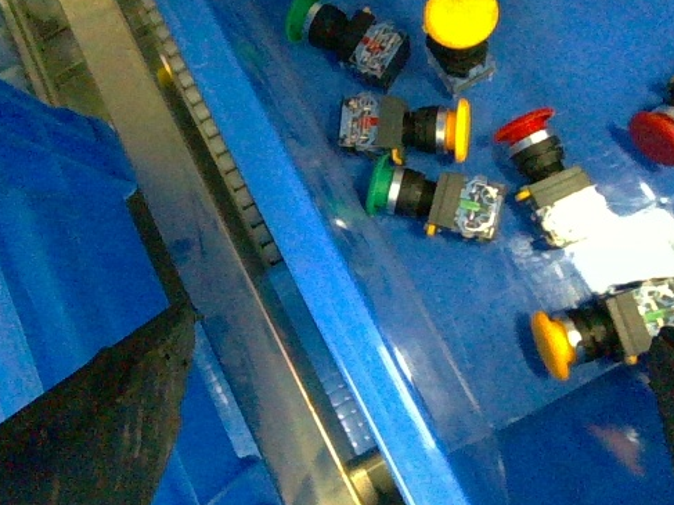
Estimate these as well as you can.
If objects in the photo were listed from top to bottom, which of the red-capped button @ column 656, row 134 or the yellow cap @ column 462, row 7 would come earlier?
the yellow cap
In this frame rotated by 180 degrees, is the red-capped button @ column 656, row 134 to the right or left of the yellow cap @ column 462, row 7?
left
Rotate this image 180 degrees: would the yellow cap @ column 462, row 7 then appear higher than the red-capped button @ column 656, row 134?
no
